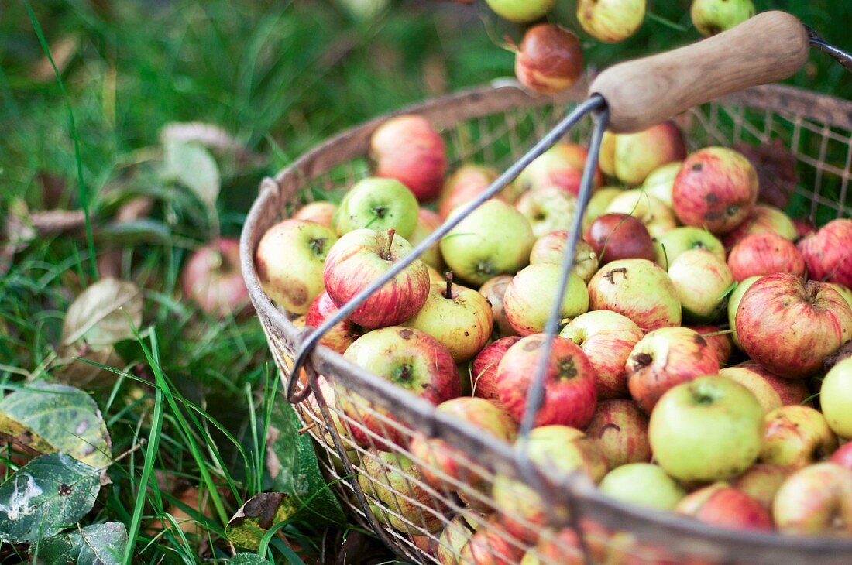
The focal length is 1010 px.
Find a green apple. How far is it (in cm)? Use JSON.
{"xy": [706, 429], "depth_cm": 44.4}
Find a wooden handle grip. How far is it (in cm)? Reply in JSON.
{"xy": [701, 70], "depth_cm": 49.6}
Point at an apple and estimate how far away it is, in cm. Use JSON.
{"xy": [400, 370], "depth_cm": 52.9}
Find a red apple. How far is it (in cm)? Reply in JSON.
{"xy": [557, 382], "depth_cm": 49.3}
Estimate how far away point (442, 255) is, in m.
0.668
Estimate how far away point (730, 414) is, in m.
0.448
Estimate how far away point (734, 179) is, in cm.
64.5
